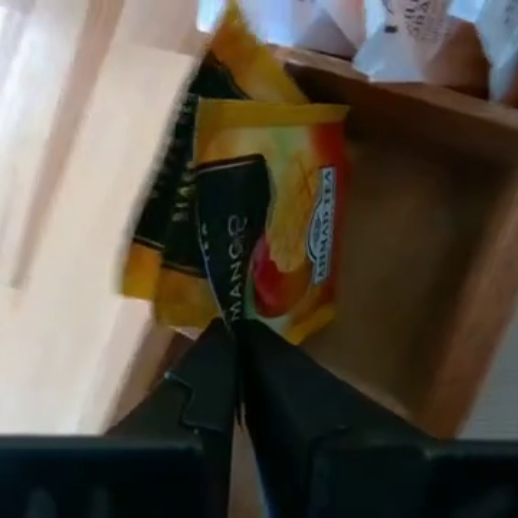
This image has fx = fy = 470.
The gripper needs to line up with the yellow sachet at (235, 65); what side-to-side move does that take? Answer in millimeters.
4 millimetres left
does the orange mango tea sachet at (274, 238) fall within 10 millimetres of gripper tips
no
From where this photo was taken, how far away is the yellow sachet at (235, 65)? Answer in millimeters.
89 millimetres
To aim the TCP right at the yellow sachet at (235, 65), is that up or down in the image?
up
